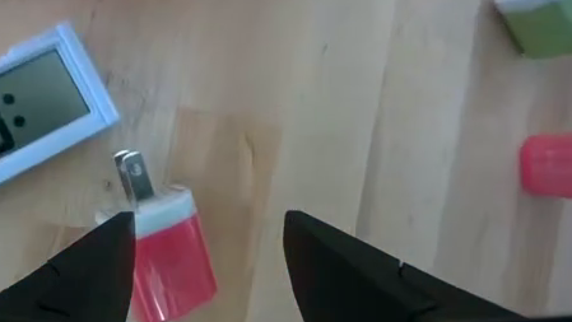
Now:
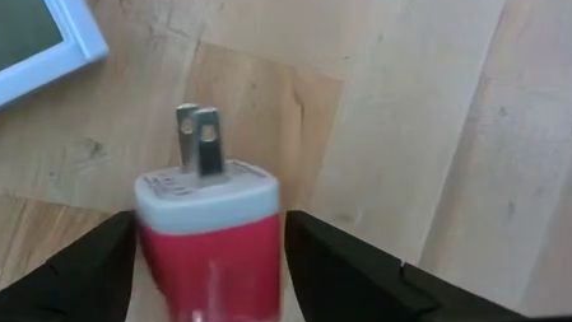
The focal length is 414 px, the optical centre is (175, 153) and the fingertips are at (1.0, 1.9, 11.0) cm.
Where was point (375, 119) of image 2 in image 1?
[305, 154]
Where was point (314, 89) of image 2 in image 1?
[260, 135]
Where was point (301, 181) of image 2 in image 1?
[255, 204]
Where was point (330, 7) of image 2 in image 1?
[265, 77]
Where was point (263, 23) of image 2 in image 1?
[220, 92]
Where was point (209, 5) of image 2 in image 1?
[183, 81]
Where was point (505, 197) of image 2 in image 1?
[404, 211]
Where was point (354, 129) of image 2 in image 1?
[291, 163]
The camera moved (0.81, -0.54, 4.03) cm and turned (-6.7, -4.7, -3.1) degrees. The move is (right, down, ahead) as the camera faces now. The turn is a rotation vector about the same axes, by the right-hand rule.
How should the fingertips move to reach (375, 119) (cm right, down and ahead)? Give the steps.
Match in image 1: (305, 154)
Lens distortion: small
Corrected for the turn = (305, 154) rotated by (6.7, 4.7, 3.1) degrees = (345, 113)
Parallax in x = 345 − 375 = -30 px
Pixels from centre = 345 − 175 = 170 px
Depth = (focal length × move right − pixels from centre × move ahead) ÷ parallax = (414 × 0.81 − 170 × 4.03) ÷ (-30) = (335.34 − 685.1) ÷ (-30) = -349.76 ÷ (-30) = 11.7 cm
Right of the camera = (x − centre x) × depth ÷ focal length = (375 − 175) × 11.7 ÷ 414 = 5.7 cm
Down from the camera = (y − centre y) × depth ÷ focal length = (119 − 153) × 11.7 ÷ 414 = -1.0 cm
From the fingertips = (right, down, depth) − fingertips = (5.7, -1.0, 11.7) − (1.0, 1.9, 11.0) = (4.7, -2.9, 0.7) cm
Between the fingers? no
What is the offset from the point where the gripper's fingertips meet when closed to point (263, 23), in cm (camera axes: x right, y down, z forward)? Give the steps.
Match in image 1: (220, 92)
Lens distortion: small
Corrected for the turn = (220, 92) rotated by (6.7, 4.7, 3.1) degrees = (261, 44)
Parallax in y = 44 − 23 = 21 px
Pixels from centre = 44 − 153 = -109 px
Depth = (focal length × move down − pixels from centre × move ahead) ÷ parallax = (414 × (-0.54) − (-109) × 4.03) ÷ 21 = (-223.56 − (-439.27)) ÷ 21 = 215.71 ÷ 21 = 10.3 cm
Right of the camera = (x − centre x) × depth ÷ focal length = (263 − 175) × 10.3 ÷ 414 = 2.2 cm
Down from the camera = (y − centre y) × depth ÷ focal length = (23 − 153) × 10.3 ÷ 414 = -3.2 cm
From the fingertips = (right, down, depth) − fingertips = (2.2, -3.2, 10.3) − (1.0, 1.9, 11.0) = (1.2, -5.1, -0.7) cm
Between the fingers? no
